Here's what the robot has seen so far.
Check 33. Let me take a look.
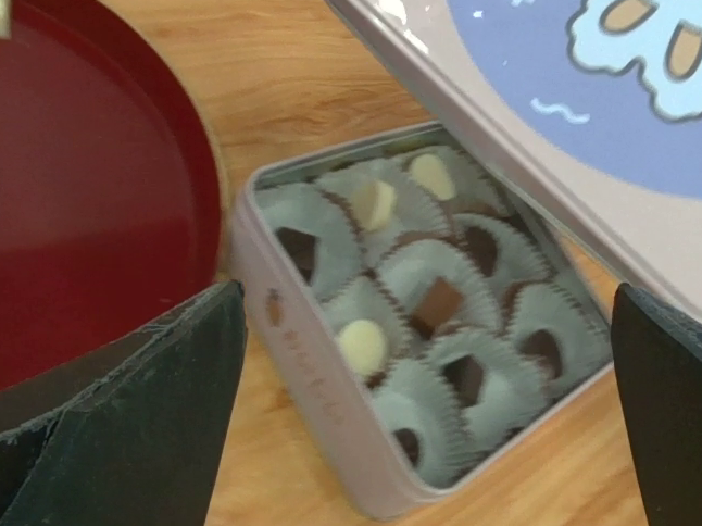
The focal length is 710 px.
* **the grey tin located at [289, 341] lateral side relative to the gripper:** Left.
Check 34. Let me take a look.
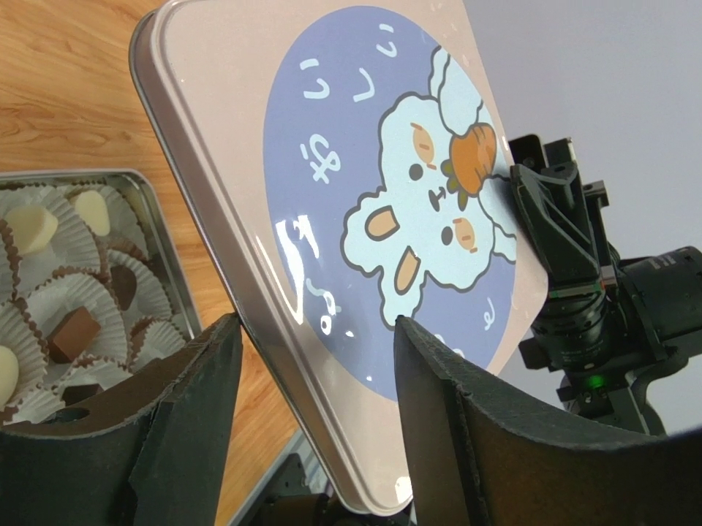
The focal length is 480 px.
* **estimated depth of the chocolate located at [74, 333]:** 30.4 cm.
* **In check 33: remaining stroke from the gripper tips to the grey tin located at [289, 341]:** 9.5 cm.
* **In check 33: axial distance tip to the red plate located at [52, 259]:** 11.4 cm.
